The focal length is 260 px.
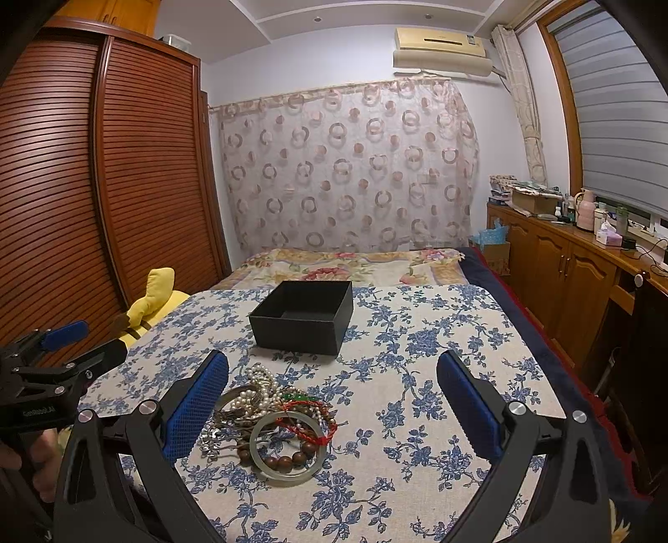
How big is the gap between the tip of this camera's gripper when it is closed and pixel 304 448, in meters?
0.146

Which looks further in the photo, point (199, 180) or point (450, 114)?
point (450, 114)

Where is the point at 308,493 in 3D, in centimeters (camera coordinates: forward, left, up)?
(16.6, 2.1, -18.4)

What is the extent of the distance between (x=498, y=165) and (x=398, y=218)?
1107 millimetres

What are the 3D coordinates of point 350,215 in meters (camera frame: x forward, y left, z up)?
(2.199, -0.155, 0.580)

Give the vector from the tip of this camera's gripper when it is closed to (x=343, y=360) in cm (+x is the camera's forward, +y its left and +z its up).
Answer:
(20.6, -1.4, -6.9)

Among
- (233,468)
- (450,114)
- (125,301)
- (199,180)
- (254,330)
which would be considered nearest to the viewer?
(233,468)

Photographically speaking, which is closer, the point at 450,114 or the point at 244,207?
the point at 450,114

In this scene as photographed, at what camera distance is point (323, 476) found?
0.183m

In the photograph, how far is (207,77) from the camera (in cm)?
178.6

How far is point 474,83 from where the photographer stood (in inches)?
59.78

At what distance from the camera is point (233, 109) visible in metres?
1.899

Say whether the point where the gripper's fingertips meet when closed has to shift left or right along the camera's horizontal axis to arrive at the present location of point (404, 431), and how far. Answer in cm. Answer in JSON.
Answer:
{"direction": "right", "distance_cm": 7.1}

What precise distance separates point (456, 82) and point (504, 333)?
2359 mm

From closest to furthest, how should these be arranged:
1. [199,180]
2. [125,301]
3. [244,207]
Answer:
[125,301] → [199,180] → [244,207]

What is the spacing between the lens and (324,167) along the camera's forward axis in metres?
2.058

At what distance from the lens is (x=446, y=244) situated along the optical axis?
2143 mm

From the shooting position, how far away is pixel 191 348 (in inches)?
15.04

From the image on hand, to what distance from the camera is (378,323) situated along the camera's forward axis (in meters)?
0.407

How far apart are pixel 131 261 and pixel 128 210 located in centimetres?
21.0

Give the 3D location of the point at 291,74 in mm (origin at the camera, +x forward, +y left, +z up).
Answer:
(1744, 374, 1864)

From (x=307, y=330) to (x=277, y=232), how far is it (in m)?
2.132

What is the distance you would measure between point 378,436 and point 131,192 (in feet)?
3.765

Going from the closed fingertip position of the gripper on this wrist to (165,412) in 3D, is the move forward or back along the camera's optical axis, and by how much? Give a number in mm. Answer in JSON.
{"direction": "back", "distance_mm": 65}

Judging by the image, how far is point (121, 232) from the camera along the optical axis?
2.406ft

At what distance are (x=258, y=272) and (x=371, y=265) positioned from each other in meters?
0.628

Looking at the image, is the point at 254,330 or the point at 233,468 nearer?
the point at 233,468
